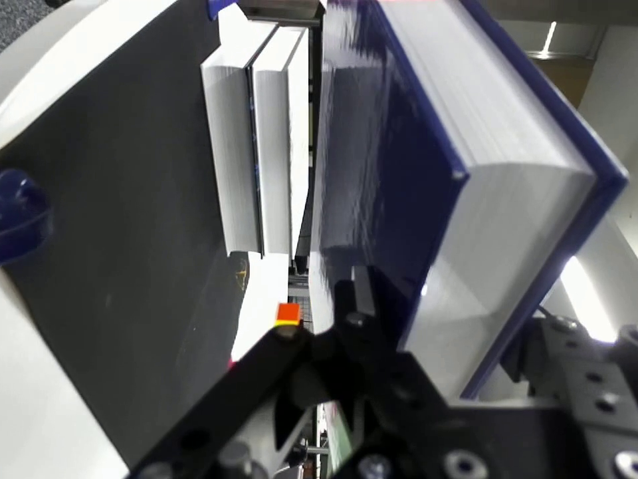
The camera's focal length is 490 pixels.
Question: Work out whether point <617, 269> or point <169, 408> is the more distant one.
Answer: Point <617, 269> is farther.

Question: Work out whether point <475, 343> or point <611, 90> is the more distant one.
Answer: Point <611, 90> is farther.

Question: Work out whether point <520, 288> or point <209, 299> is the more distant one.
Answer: Point <209, 299> is farther.

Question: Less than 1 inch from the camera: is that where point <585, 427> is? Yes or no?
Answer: no

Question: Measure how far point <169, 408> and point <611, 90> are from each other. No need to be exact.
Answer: About 131 inches, straight-line.

